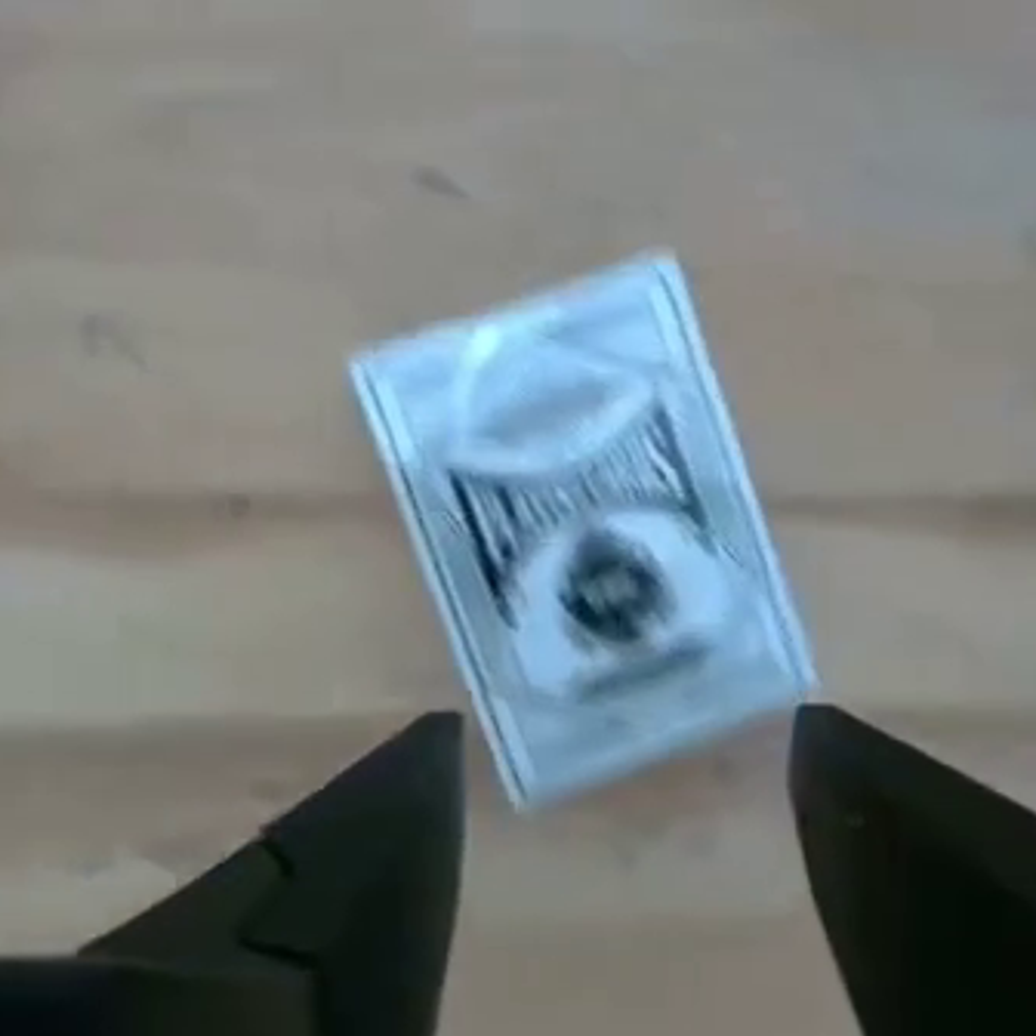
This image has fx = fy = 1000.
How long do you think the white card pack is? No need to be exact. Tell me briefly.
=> Looks like 10 centimeters.
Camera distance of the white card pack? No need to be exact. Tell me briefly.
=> It's 20 centimeters away.
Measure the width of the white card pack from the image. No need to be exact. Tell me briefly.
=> Around 7 centimeters across.
